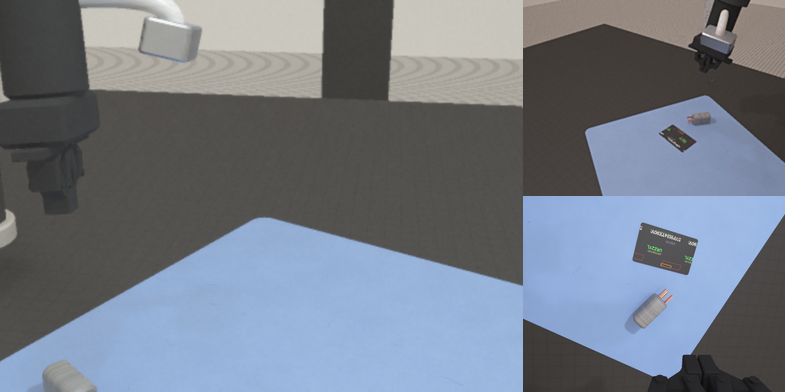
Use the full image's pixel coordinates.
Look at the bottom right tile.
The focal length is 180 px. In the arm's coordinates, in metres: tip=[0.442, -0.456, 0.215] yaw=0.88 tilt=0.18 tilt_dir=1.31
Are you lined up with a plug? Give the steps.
Plug: at (650, 309)
Going straight down, the gripper lands at: (657, 306)
Error right in the picture ~ -0.009 m
Error up in the picture ~ -0.003 m
Picture right, in the arm's axes = (cos(yaw), sin(yaw)) = (cos(0.88), sin(0.88)) = (0.637, 0.771)
Picture up, in the arm's axes = (-sin(yaw), cos(yaw)) = (-0.771, 0.637)
Move = error right * picture right + error up * picture up = -0.009 * (0.637, 0.771) + (-0.003) * (-0.771, 0.637) = (-0.003, -0.009) m
New position = tip + move = (0.442, -0.456) + (-0.003, -0.009) = (0.439, -0.465) m
Distance to move = sqrt((-0.003)**2 + (-0.009)**2) = 0.009 m
Lined up (within 0.02 m)? 0.009 < 0.02, so yes
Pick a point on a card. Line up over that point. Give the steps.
Card: at (664, 249)
Going straight down, the gripper lands at: (657, 306)
Error right in the picture ~ 0.016 m
Error up in the picture ~ 0.075 m
Picture right, in the arm's axes = (cos(yaw), sin(yaw)) = (cos(0.88), sin(0.88)) = (0.637, 0.771)
Picture up, in the arm's axes = (-sin(yaw), cos(yaw)) = (-0.771, 0.637)
Move = error right * picture right + error up * picture up = 0.016 * (0.637, 0.771) + 0.075 * (-0.771, 0.637) = (-0.048, 0.060) m
New position = tip + move = (0.442, -0.456) + (-0.048, 0.060) = (0.394, -0.396) m
Distance to move = sqrt((-0.048)**2 + 0.060**2) = 0.077 m
Lined up before moving (within 0.02 m)? 0.077 >= 0.02, so no
